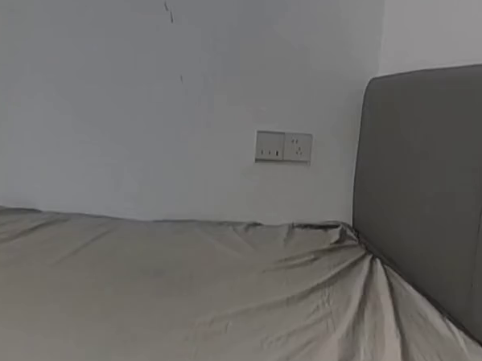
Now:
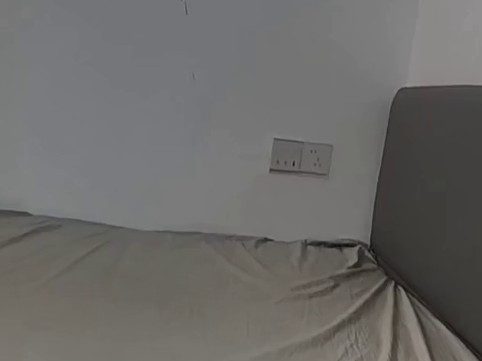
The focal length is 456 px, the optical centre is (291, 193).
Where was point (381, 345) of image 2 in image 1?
[351, 302]
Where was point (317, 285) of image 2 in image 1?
[299, 258]
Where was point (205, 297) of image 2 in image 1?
[196, 269]
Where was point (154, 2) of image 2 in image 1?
[143, 14]
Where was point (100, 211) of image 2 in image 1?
[104, 205]
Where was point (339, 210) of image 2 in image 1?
[322, 194]
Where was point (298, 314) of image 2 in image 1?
[277, 281]
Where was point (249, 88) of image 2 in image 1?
[233, 87]
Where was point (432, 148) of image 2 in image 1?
[396, 129]
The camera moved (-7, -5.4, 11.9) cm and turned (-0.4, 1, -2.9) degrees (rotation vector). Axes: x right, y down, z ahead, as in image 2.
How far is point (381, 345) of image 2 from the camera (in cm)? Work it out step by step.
In image 1: (351, 302)
Lens distortion: too large to triangulate
Depth ~ 79.4 cm
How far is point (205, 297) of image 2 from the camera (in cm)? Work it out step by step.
In image 1: (196, 269)
Lens distortion: small
Without the rotation = (196, 269) rotated by (0.4, -1, 2.9) degrees = (184, 261)
Parallax in y = 261 - 297 = -36 px
Pixels from centre = 261 - 193 = 68 px
Depth = (focal length * move down - pixels from centre * move ahead) / parallax = (456 * (-5.4) - 68 * 11.9) / (-36) = (-2462.4 - 809.2) / (-36) = -3271.6 / (-36) = 90.9 cm
